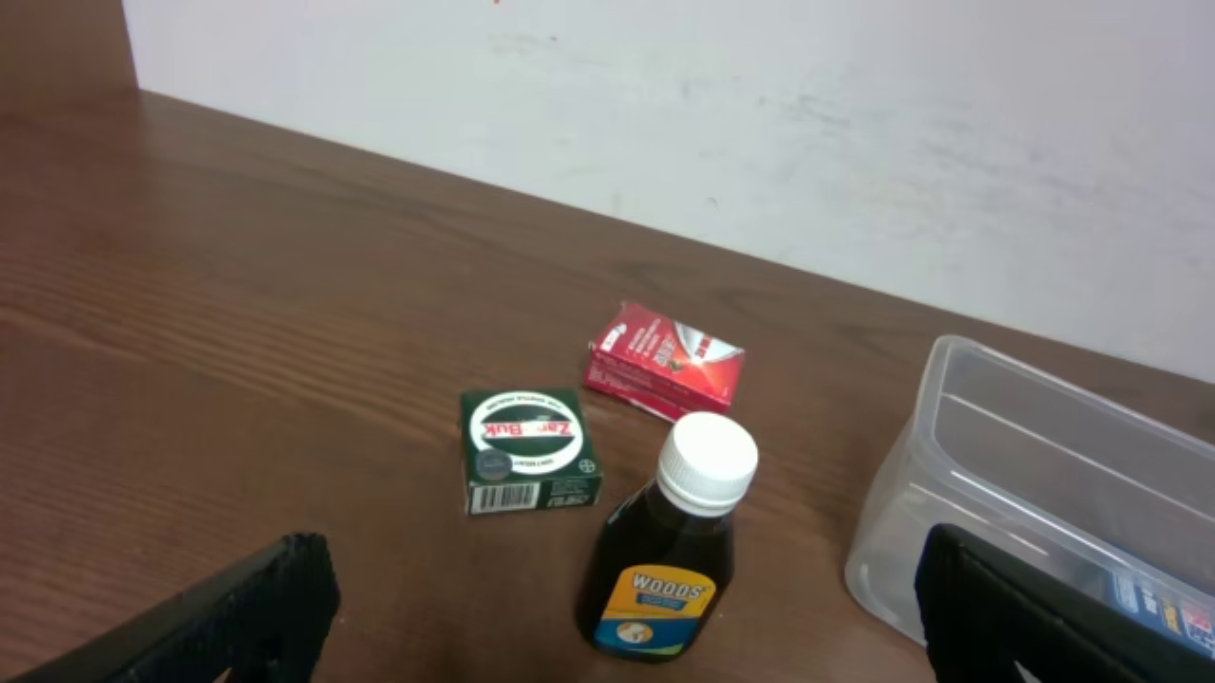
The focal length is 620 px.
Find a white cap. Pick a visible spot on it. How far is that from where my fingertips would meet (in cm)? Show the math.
Where the fingertips would meet: pixel (605, 561), depth ≈ 9.5 cm
White cap: pixel (710, 454), depth ≈ 19.5 cm
Forward = object depth − fingertip depth = 19.5 − 9.5 = 10.0 cm
Right of the fingertips ≈ 3.2 cm
Down from the fingertips ≈ 0.1 cm
Straight-line distance = √(forward² + right² + down²) = √(10.0² + 3.2² + 0.1²) = 10.5 cm
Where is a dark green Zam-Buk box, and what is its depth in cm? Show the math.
Pixel: (534, 471)
Opposite edges: (466, 453), (591, 444)
Span in the image = √((591 − 466)² + (453 − 444)²) = 125 px
True span ≈ 6.0 cm
Depth = focal length × true span ÷ span in the image = 620 × 6.0 ÷ 125 = 29.8 cm
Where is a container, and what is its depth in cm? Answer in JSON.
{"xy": [1028, 463], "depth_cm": 31.1}
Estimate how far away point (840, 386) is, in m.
0.453
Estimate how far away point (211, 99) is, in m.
0.598
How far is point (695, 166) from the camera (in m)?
0.555
